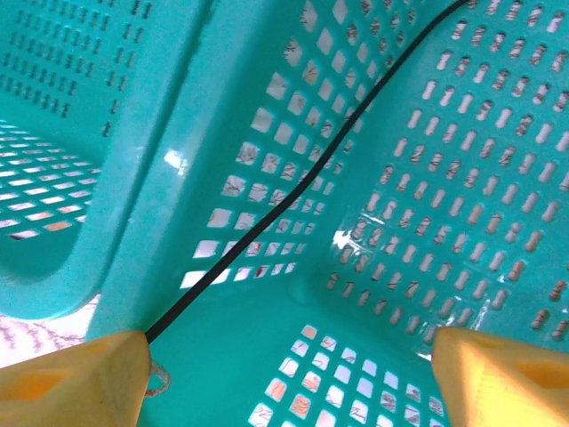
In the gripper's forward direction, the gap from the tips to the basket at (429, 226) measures 8 centimeters.
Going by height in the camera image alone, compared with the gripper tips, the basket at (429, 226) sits higher.
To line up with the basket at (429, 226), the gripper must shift right.
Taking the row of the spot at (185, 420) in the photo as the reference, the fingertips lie above it.
